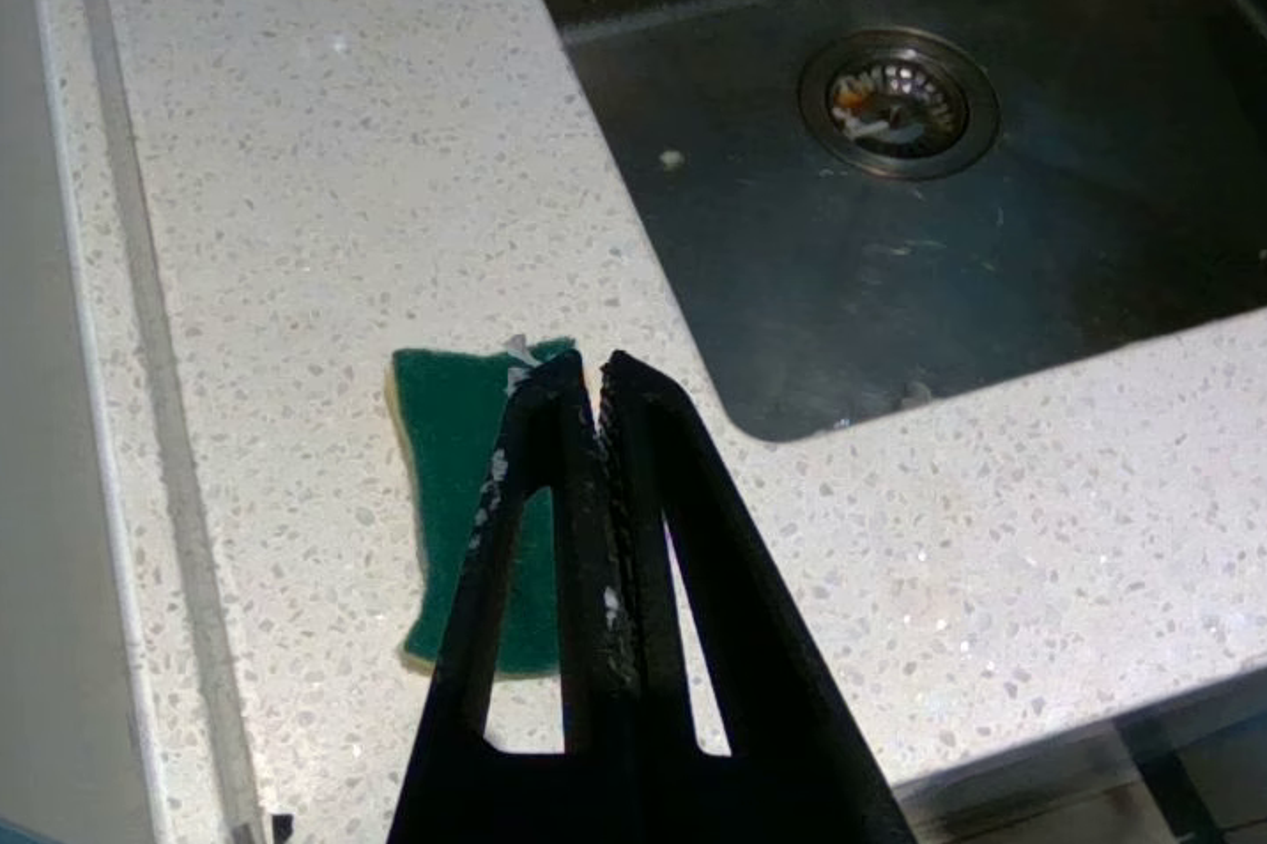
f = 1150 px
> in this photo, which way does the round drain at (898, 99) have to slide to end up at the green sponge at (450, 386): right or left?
Left
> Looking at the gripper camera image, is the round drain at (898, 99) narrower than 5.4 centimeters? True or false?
False
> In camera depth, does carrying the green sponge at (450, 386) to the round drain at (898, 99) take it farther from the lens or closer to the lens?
Farther
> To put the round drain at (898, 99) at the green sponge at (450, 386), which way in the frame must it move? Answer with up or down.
Down
